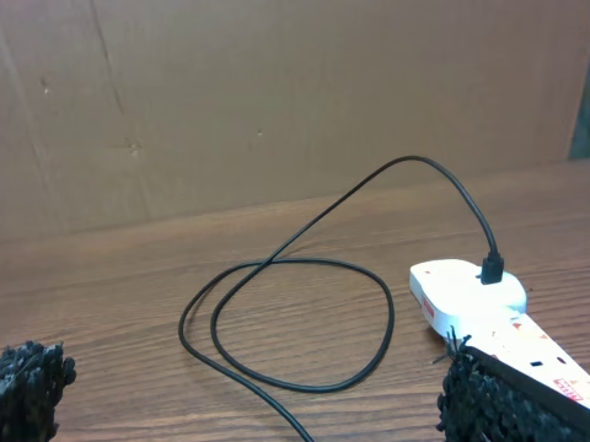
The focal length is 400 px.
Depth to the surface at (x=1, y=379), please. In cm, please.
roughly 6.8cm
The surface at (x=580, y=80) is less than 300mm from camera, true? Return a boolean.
false
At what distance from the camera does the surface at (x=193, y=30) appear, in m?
roughly 0.521m
